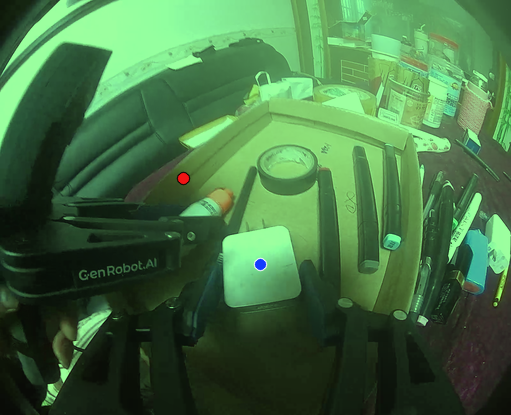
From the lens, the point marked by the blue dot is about 0.111 metres away.
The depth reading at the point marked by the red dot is 0.186 metres.
